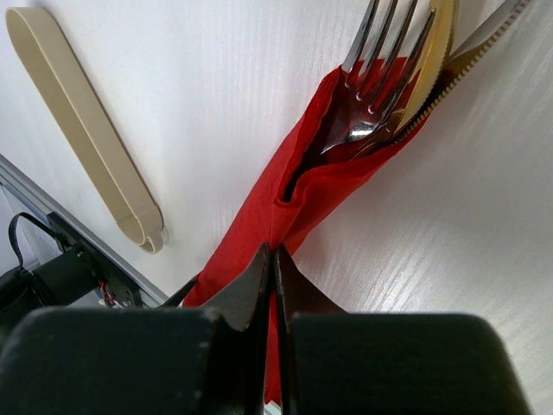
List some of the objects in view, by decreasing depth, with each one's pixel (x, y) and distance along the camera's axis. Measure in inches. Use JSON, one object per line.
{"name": "beige plastic tray", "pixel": [38, 41], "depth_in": 9.2}
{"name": "silver metal fork", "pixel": [369, 92], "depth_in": 4.5}
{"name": "metal knife", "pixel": [463, 59], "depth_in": 3.9}

